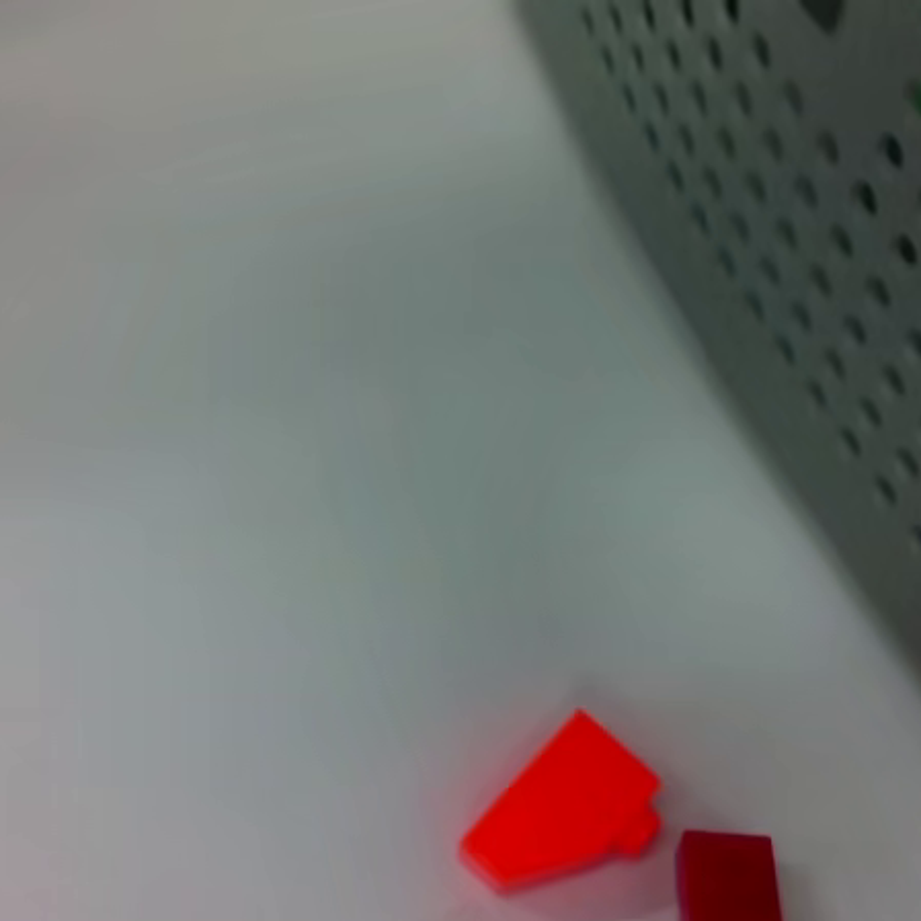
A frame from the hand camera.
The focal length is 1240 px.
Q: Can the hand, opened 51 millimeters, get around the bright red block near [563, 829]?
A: Yes
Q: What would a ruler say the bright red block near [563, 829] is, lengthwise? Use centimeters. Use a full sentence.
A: The real-world length of the bright red block near [563, 829] comes to approximately 3.3 centimeters.
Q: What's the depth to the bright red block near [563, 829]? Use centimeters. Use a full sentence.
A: The bright red block near [563, 829] appears at a camera distance of 21.9 centimeters.
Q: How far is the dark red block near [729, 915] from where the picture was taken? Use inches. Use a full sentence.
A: Along the camera's viewing axis, the dark red block near [729, 915] is 8.3 inches out.
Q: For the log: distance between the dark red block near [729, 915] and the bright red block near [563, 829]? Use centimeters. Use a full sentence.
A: The estimated distance from the bright red block near [563, 829] to the dark red block near [729, 915] is 3.1 centimeters.
